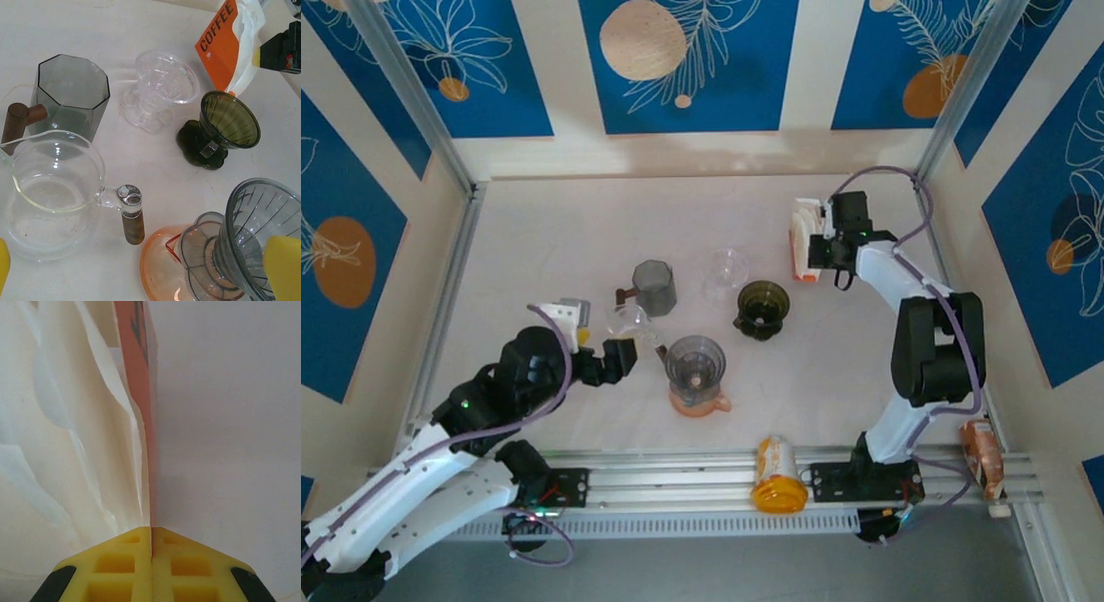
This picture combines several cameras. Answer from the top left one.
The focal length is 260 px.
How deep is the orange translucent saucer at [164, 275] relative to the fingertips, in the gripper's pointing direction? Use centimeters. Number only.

14.2

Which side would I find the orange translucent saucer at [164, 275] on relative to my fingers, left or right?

right

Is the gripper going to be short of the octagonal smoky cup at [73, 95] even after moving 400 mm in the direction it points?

No

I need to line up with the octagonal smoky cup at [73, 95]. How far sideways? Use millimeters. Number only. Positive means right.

-65

